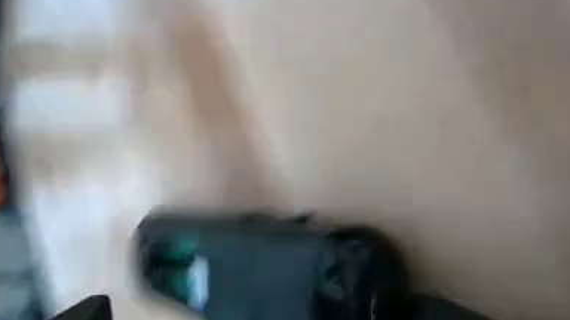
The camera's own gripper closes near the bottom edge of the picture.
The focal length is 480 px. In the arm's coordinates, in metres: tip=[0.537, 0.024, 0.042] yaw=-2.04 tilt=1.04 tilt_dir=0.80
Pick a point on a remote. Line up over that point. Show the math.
Remote: pixel (276, 294)
Spot straight below the gripper: (315, 307)
Error right in the image ≈ -0.016 m
Error up in the image ≈ 0.001 m
Image right, in the arm's axes = (cos(yaw), sin(yaw)) = (cos(-2.04), sin(-2.04)) = (-0.452, -0.892)
Image up, in the arm's axes = (-sin(yaw), cos(yaw)) = (0.892, -0.452)
Move = error right * image right + error up * image up = -0.016 * (-0.452, -0.892) + 0.001 * (0.892, -0.452) = (0.008, 0.014) m
Target = tip + move = (0.537, 0.024) + (0.008, 0.014) = (0.545, 0.038) m
Length of the move = sqrt(0.008^2 + 0.014^2) = 0.016 m
Lined up before moving (within 0.02 m)? 0.016 < 0.02, so yes
